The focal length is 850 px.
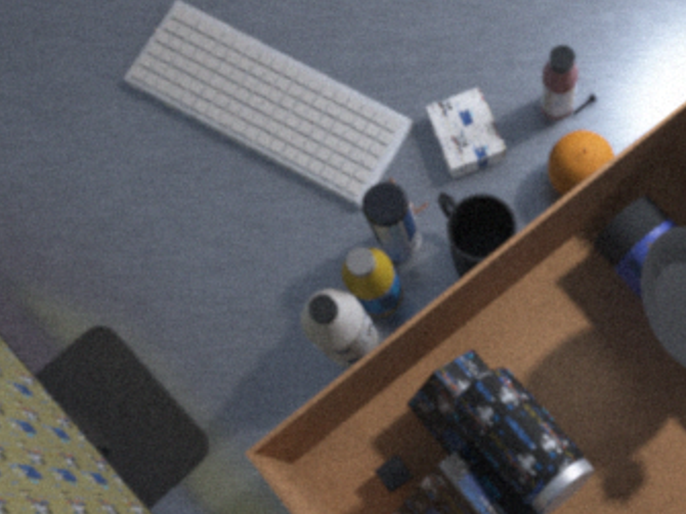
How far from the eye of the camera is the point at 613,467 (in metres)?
0.949

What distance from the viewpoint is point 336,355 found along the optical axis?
0.976 m

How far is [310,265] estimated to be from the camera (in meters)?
1.096

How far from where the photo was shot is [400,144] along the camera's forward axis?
1116 millimetres

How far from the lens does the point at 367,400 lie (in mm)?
1013

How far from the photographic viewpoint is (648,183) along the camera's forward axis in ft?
3.422
